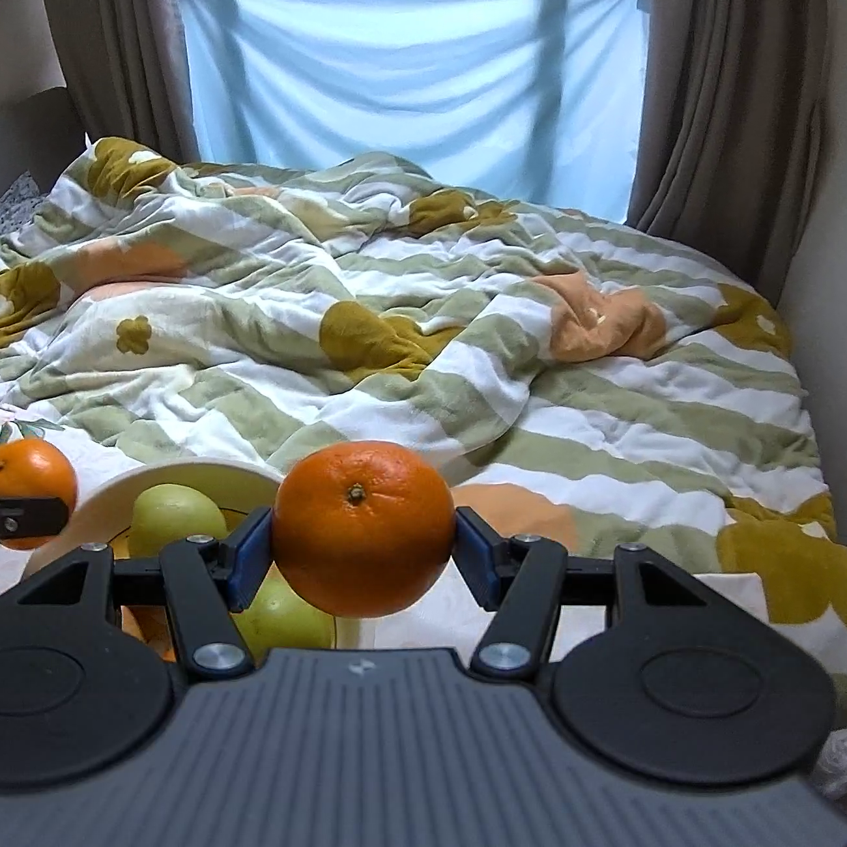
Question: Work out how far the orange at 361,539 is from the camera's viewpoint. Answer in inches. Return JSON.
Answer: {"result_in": 4.4}

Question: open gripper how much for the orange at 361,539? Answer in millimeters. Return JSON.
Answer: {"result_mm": 46}

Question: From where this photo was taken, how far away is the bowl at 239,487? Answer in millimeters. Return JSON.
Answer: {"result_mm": 269}

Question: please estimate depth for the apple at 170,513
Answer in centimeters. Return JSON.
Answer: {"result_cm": 22.4}

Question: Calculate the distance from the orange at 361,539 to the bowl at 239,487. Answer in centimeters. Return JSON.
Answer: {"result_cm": 17.3}

